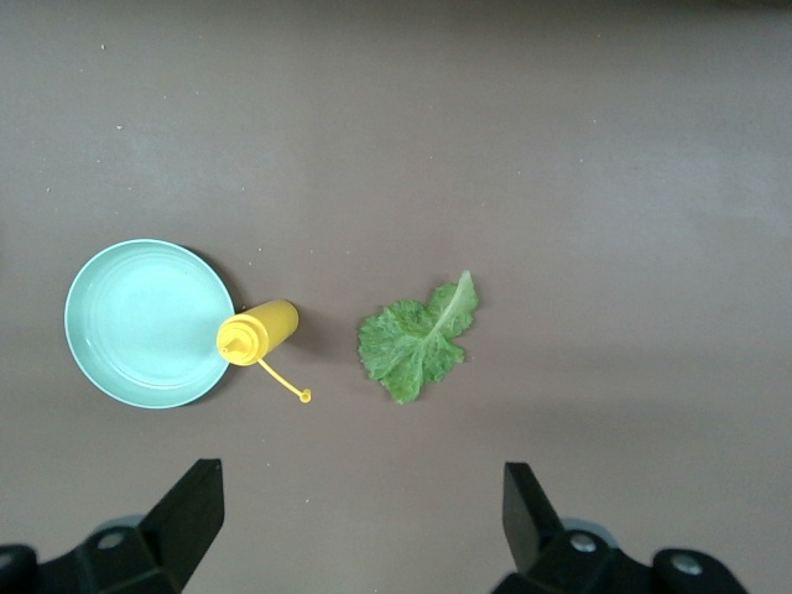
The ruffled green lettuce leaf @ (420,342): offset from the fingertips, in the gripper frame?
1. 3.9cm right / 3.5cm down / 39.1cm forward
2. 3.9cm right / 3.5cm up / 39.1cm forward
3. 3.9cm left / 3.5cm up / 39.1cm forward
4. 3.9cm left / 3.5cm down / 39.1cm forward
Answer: 1
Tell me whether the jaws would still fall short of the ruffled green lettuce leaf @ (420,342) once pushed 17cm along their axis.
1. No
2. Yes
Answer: 2
